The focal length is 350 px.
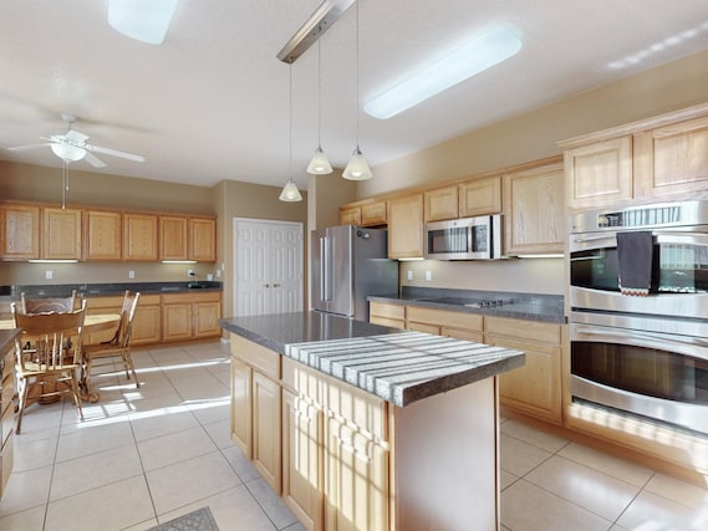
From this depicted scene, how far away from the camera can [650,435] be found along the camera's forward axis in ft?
7.18

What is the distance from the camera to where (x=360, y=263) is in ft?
13.5

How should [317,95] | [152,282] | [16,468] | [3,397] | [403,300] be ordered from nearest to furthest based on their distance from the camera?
[3,397]
[16,468]
[317,95]
[403,300]
[152,282]

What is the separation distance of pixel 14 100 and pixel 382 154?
3.70 metres

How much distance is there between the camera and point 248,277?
19.2ft

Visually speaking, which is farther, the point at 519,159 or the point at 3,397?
the point at 519,159

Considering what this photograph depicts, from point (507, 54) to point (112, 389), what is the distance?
4492 millimetres

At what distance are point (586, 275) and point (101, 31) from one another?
3.52 m

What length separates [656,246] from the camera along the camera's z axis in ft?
7.12

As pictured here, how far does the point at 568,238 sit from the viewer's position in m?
2.59

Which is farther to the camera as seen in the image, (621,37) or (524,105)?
(524,105)

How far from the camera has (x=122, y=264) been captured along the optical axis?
5411mm

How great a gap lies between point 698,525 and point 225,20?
363 cm

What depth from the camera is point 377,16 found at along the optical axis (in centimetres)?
201

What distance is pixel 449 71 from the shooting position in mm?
2446

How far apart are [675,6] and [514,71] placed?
85cm

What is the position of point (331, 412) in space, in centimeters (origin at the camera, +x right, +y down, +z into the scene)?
(-9, 57, 135)

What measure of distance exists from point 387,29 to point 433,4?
301 mm

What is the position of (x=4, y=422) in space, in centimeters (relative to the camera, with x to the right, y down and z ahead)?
(-170, 76, 160)

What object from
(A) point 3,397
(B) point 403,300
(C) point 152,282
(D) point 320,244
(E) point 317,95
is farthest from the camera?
(C) point 152,282

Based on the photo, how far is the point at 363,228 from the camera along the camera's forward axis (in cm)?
455

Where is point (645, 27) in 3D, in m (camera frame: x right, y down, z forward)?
(1.76, -1.44, 2.19)
